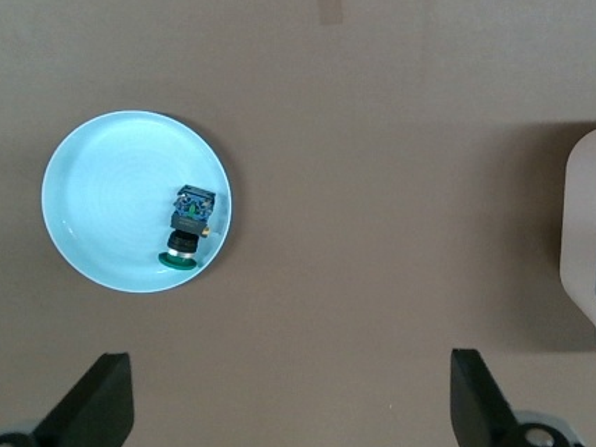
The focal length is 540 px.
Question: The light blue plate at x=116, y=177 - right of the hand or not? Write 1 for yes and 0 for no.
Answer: 0

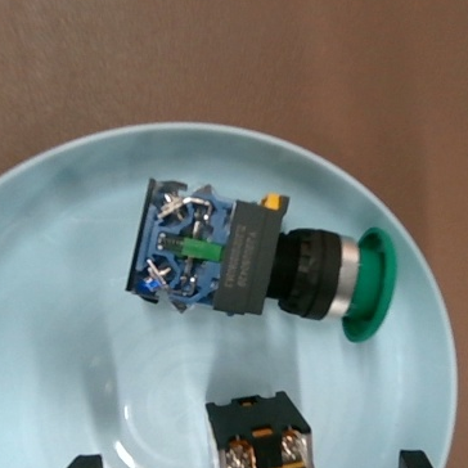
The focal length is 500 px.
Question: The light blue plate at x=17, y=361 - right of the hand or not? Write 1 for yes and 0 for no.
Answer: 0

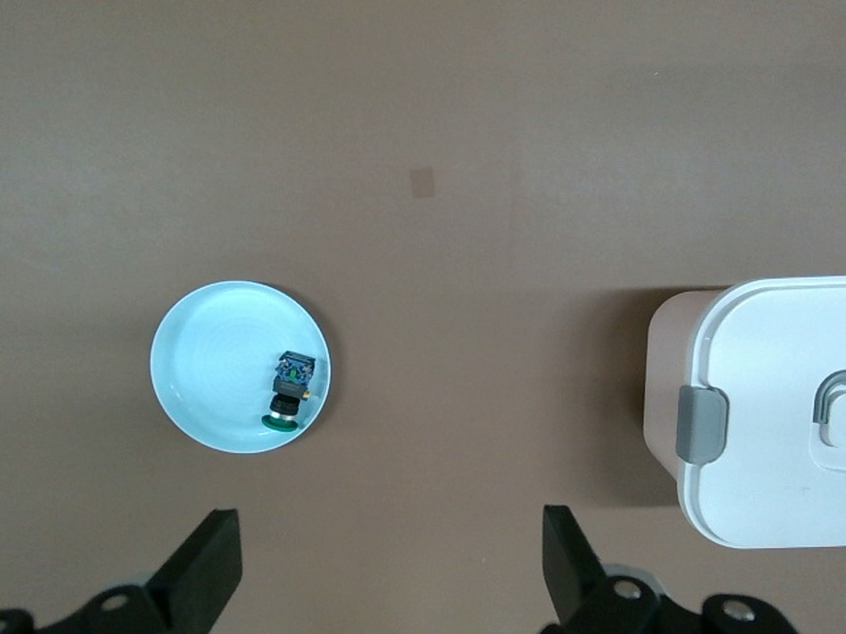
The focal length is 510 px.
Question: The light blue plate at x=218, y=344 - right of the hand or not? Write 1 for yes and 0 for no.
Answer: 0

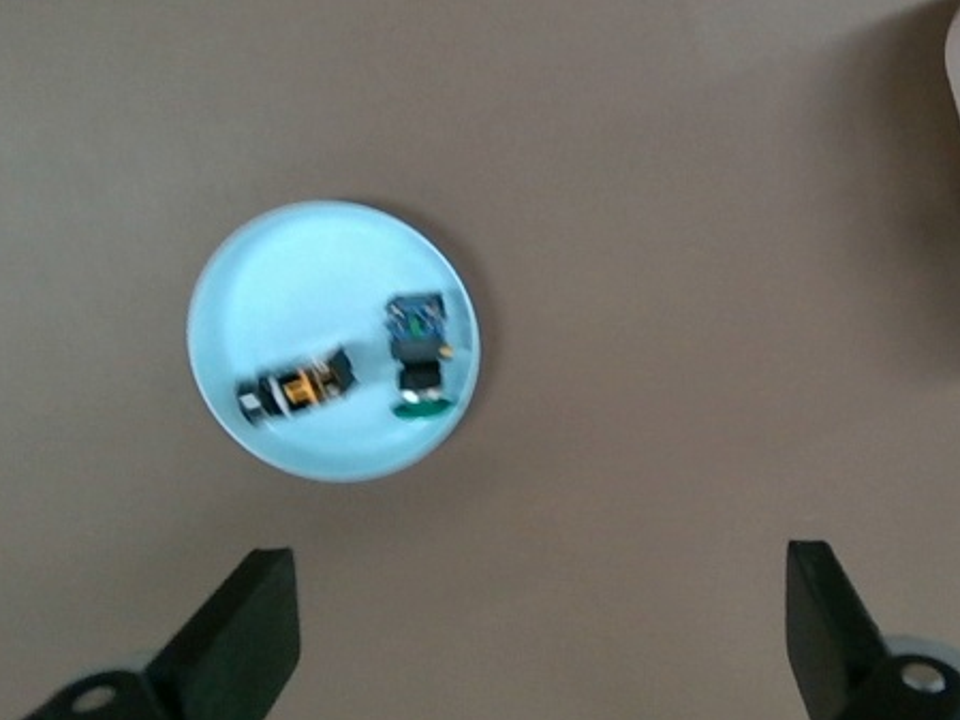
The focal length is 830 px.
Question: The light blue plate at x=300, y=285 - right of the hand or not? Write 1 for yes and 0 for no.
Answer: 0

